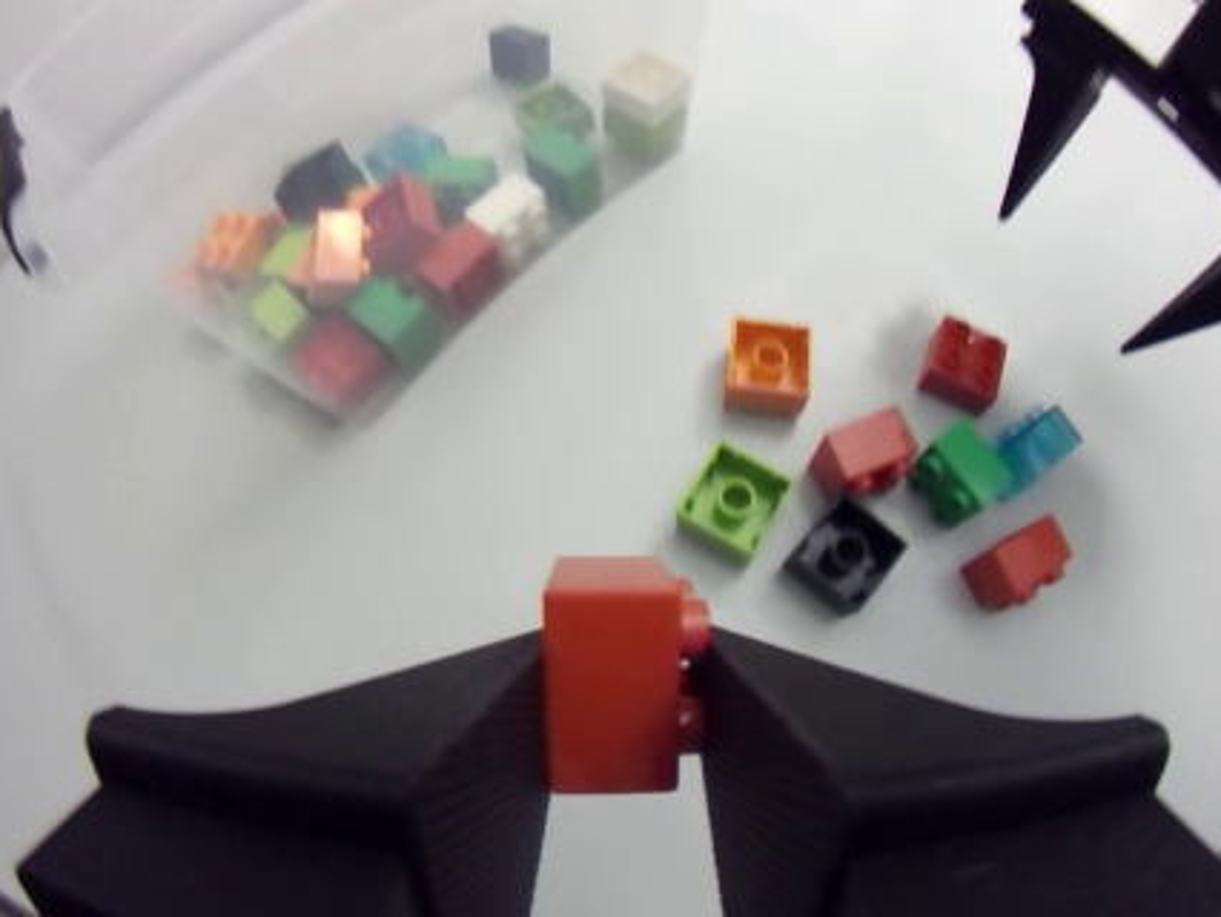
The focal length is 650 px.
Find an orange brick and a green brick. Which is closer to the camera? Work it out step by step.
Orange brick: pixel (763, 382), depth ~ 24.5 cm
Green brick: pixel (961, 477), depth ~ 21.1 cm
Compare the depths: 21.1 < 24.5
Closer to the camera: green brick
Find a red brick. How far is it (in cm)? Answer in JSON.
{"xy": [961, 368], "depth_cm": 24.0}
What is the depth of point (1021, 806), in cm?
4.3
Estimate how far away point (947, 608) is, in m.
0.23
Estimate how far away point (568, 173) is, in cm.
25.7
